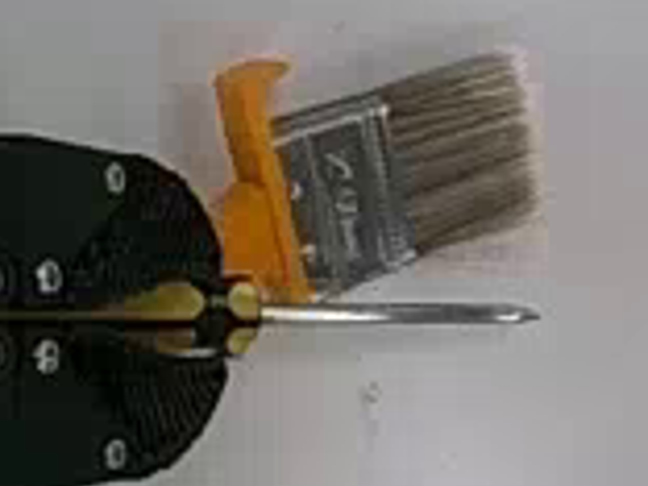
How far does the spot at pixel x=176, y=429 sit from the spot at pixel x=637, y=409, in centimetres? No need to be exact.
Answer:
23
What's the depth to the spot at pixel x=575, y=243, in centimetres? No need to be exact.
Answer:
31
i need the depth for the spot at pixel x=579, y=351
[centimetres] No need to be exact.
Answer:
32
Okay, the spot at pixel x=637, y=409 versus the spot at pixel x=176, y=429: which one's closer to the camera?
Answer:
spot at pixel x=176, y=429
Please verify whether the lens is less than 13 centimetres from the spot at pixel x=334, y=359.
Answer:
No
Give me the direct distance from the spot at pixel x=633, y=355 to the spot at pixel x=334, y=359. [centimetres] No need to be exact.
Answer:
14
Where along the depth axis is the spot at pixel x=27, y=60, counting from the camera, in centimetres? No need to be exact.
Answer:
21
